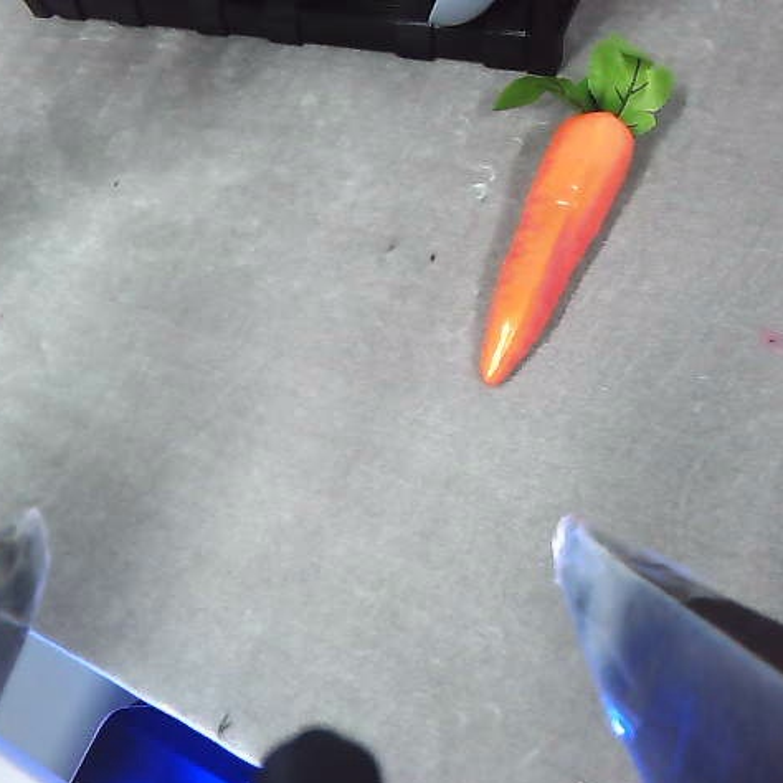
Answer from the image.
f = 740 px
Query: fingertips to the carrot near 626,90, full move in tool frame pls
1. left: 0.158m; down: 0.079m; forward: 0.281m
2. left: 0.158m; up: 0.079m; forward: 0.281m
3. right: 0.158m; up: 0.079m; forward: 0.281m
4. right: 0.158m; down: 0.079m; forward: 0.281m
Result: 3
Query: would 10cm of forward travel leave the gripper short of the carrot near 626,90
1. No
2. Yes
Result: 2
